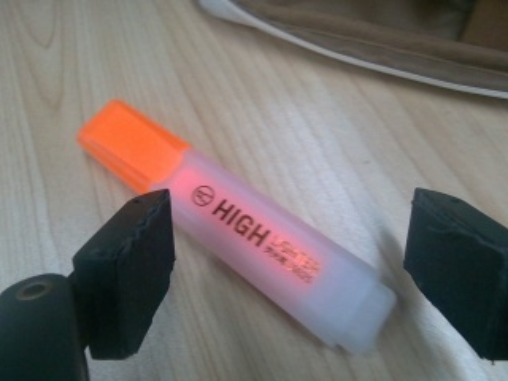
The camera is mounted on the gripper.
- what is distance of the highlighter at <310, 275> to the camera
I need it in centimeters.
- Roughly 10 centimeters.
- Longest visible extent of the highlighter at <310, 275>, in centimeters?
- 12 centimeters or so.
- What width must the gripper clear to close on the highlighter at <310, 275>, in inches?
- About 1 inch, judging by the image.
